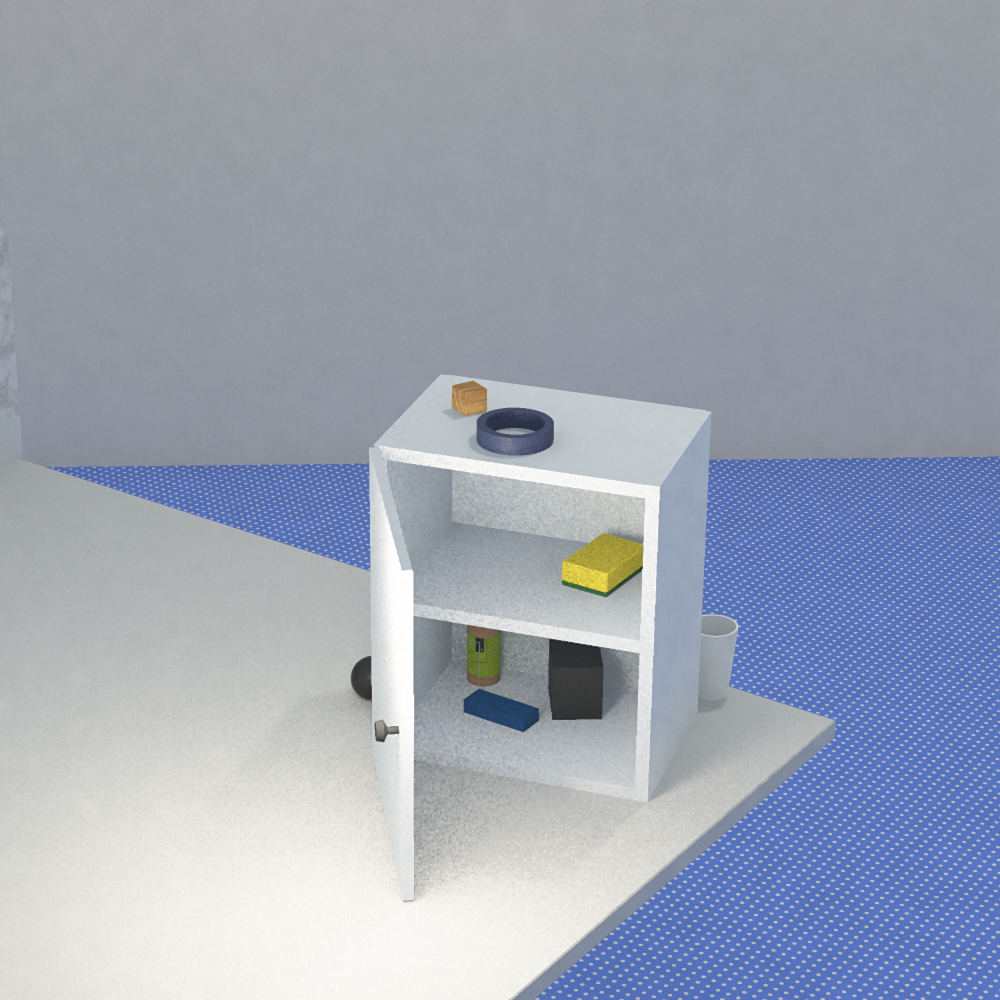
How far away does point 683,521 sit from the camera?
138.00 inches

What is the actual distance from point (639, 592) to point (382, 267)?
99.69 inches

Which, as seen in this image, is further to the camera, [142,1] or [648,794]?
[142,1]

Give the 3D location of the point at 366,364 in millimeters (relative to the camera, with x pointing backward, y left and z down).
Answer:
(-6078, 298, -303)

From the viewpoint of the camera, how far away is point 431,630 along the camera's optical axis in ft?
12.280

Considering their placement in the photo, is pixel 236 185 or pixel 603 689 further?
pixel 236 185

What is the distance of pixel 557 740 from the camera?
3.651 metres

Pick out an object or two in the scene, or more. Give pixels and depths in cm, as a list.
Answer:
- sponge [603,565]: 356.5 cm
- cup [716,656]: 375.4 cm

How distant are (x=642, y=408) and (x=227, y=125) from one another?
247.7cm

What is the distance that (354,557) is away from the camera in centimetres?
574.0

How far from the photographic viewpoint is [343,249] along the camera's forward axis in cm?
596.2

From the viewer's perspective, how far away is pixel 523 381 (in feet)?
20.061

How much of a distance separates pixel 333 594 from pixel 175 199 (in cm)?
203.5

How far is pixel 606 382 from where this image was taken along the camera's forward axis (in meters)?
6.126

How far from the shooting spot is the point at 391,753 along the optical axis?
336.7 centimetres

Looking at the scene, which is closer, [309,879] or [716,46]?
[309,879]

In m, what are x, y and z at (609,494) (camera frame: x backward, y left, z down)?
(-3.666, -0.148, -0.007)

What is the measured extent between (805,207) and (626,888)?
2894mm
